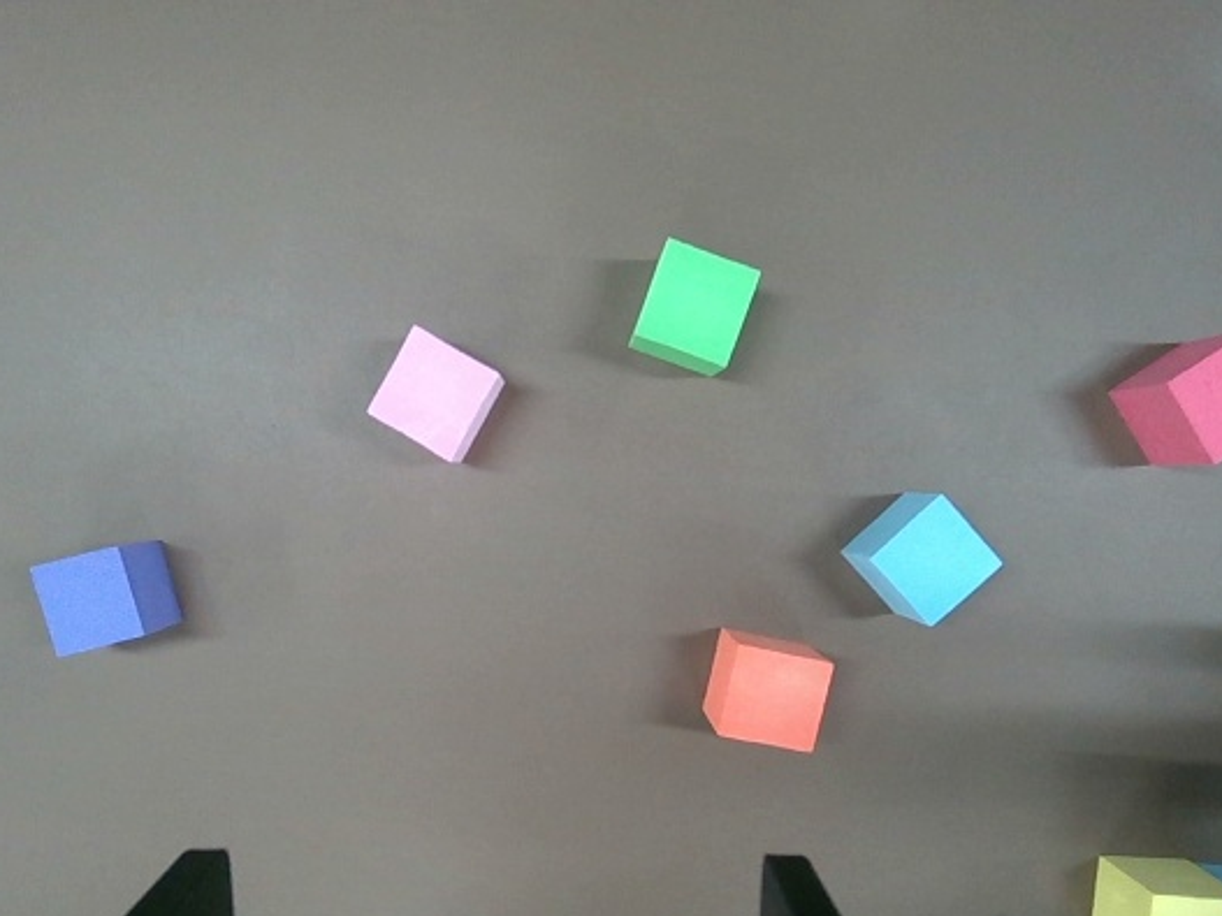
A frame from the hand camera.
Q: Reading this image like a line of Arabic text, which would you reach first, the blue cube at (x=105, y=597) or the orange block at (x=768, y=682)?
A: the orange block
Q: Trimming a strip off just one side edge, which side, left or right, would you crop to cut out the blue cube at (x=105, y=597) but keep the orange block at (x=768, y=682)?
A: left
Q: Leave the leftmost of the two items and take the other. Which one gets taken, the pink cube at (x=1206, y=400) or the green block at (x=696, y=302)?
A: the pink cube
Q: Which is nearer the right edge of the frame, the pink cube at (x=1206, y=400) or the green block at (x=696, y=302)?
A: the pink cube
